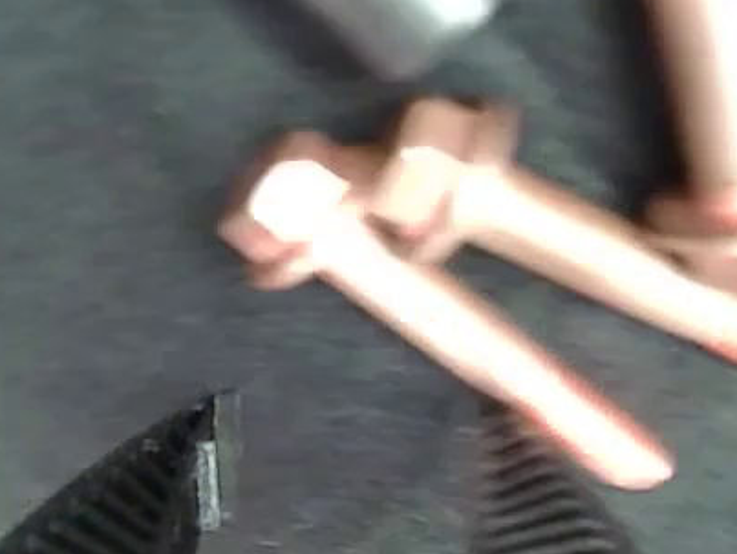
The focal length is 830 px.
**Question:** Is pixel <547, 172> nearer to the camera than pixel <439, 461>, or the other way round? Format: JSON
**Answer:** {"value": "pixel <547, 172>"}

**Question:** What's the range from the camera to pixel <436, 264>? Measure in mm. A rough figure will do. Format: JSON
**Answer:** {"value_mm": 112}

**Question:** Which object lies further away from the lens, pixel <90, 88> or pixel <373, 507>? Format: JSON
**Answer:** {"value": "pixel <373, 507>"}

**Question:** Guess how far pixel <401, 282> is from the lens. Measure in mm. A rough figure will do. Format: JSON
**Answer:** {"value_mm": 109}

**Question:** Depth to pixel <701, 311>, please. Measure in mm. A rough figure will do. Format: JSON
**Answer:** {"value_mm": 105}

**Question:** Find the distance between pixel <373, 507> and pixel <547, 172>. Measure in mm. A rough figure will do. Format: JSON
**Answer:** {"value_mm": 66}

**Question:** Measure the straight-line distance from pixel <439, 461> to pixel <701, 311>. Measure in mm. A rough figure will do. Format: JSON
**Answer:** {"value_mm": 47}

